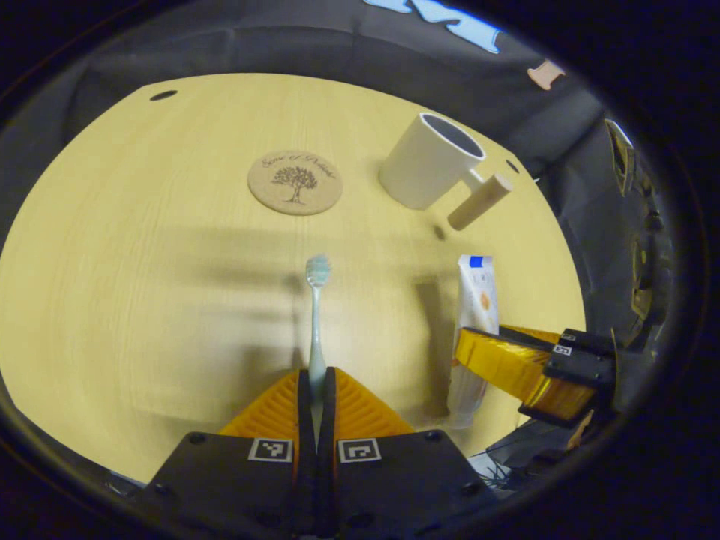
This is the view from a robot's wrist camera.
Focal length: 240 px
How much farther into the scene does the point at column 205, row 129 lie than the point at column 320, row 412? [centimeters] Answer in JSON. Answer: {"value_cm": 9.9}
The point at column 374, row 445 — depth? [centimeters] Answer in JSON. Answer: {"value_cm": 6.2}
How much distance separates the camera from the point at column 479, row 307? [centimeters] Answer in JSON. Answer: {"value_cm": 16.9}
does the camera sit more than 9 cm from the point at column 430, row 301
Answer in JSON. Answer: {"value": true}
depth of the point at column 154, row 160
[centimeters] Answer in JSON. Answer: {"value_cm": 16.2}
